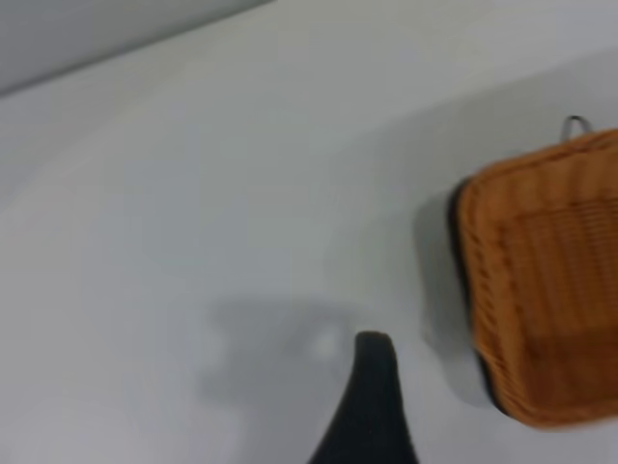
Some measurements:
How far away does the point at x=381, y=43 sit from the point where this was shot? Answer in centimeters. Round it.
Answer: It's roughly 60 centimeters from the lens.
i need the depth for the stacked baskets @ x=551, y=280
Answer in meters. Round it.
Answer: Roughly 0.49 meters.
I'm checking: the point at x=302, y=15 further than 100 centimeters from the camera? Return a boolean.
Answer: false
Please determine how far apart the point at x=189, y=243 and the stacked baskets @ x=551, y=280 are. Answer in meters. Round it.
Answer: Looks like 0.32 meters.
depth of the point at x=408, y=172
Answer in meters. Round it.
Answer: Looks like 0.57 meters.
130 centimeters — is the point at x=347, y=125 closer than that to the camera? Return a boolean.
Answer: true
